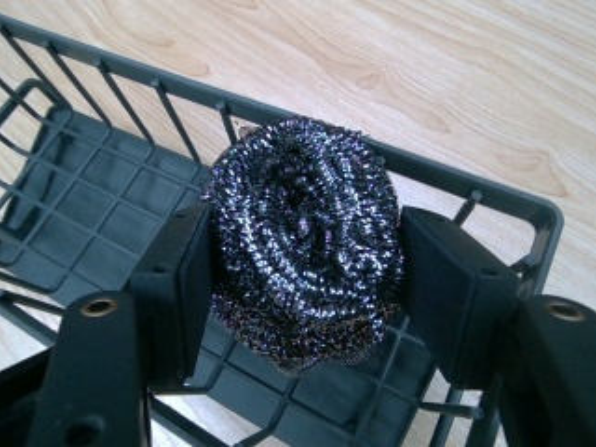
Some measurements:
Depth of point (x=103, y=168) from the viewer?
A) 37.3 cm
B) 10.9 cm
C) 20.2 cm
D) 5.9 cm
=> C
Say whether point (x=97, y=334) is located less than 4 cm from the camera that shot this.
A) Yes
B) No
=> B
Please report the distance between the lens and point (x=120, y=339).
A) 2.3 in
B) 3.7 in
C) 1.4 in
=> A
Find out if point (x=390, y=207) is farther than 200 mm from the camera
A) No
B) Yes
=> A
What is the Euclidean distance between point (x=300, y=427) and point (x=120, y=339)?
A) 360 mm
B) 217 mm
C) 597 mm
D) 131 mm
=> D
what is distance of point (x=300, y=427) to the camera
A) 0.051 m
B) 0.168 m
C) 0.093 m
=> B
